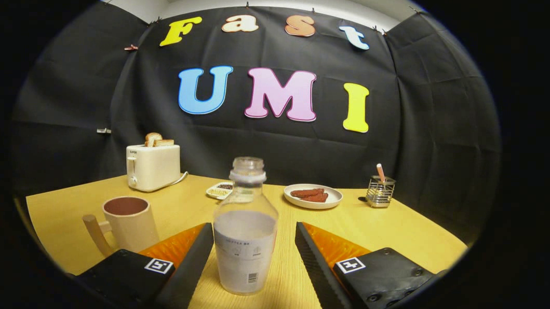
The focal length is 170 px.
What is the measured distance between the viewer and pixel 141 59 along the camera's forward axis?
716mm

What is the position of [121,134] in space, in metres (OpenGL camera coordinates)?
(-0.950, 0.153, -0.736)

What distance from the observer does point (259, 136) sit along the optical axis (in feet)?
2.537

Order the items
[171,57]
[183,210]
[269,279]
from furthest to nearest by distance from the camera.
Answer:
[171,57], [183,210], [269,279]

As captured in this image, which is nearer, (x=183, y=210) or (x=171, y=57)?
(x=183, y=210)

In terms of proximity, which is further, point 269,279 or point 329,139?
point 329,139

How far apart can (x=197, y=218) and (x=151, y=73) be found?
1029 millimetres

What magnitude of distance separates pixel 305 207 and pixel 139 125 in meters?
0.998

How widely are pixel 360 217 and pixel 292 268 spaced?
293 millimetres

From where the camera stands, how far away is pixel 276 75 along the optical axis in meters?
0.760

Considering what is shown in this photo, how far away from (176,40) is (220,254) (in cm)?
127.7

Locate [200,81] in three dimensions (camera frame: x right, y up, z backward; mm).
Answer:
(-376, 440, -749)

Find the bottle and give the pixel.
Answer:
(245, 231)

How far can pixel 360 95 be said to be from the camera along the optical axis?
77.6 cm

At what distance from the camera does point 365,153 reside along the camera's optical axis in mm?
792

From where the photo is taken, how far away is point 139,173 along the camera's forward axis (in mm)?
398

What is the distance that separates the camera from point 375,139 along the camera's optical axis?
0.789 meters

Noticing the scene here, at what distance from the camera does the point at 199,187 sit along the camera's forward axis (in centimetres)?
54.3

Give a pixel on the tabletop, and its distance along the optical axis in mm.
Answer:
[389, 227], 324 mm
